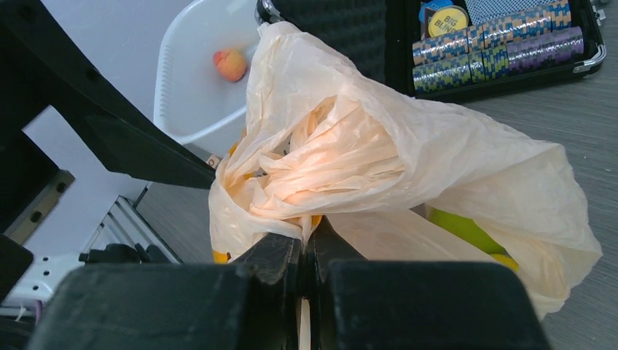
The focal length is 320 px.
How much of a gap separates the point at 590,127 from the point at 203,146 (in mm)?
470

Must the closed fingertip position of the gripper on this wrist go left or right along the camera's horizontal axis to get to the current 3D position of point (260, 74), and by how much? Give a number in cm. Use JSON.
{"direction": "left", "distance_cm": 2.0}

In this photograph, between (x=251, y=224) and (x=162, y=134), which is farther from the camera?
(x=162, y=134)

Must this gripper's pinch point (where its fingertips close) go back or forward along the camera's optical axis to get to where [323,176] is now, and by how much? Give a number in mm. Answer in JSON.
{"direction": "back", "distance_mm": 42}

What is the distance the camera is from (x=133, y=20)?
62.6 centimetres

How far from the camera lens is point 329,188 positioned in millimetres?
107

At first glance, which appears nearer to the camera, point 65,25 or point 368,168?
point 368,168

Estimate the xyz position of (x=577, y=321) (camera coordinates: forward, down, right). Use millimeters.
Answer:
(277, 129, 237)

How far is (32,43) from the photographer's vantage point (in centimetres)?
13.3

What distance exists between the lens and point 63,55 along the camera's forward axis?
0.473 feet

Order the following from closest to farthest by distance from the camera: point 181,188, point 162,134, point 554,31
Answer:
point 162,134, point 554,31, point 181,188

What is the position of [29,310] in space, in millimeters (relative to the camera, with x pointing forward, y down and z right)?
(655, 281, -589)

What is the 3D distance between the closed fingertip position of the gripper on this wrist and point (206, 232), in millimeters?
445

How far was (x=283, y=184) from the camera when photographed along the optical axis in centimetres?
11.2

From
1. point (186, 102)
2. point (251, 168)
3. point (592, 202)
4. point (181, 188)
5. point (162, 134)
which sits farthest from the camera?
point (181, 188)

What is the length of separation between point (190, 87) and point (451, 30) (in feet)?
1.481

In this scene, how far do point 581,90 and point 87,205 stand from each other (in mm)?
889

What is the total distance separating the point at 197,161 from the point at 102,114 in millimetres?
50

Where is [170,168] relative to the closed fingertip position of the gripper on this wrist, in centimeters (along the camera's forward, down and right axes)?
(2.7, -2.1, -7.6)

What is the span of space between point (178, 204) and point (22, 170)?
18.55 inches

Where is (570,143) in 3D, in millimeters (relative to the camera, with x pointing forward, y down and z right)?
(332, -35, 277)

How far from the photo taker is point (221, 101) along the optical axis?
2.125 feet

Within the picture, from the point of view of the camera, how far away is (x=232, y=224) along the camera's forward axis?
12.4 cm

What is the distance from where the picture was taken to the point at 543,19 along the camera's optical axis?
0.353m

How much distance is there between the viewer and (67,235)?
0.686 m

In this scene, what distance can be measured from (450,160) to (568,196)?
0.215 feet

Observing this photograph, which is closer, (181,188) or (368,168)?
(368,168)
